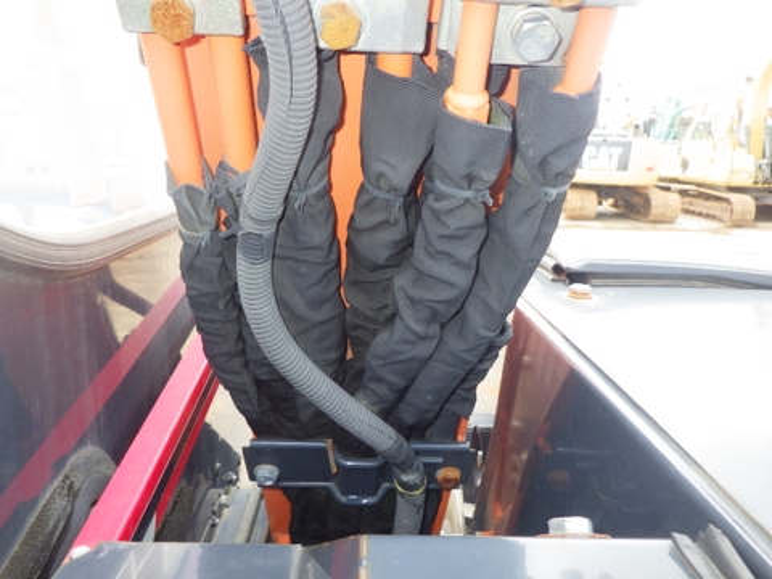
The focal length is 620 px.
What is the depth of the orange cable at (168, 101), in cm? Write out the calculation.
Endpoints: (157, 33), (190, 184)
Physical size ~ 13.9 cm
Apparent size = sqrt((190 - 157)**2 + (184 - 33)**2) = 155 px
Depth = focal length * physical size / apparent size = 620 * 13.9 / 155 = 55.6 cm
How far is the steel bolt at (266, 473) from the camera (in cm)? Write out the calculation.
Endpoints: (253, 473), (279, 473)
Physical size ~ 3.8 cm
Apparent size = 279 - 253 = 26 px
Depth = focal length * physical size / apparent size = 620 * 3.8 / 26 = 90.6 cm
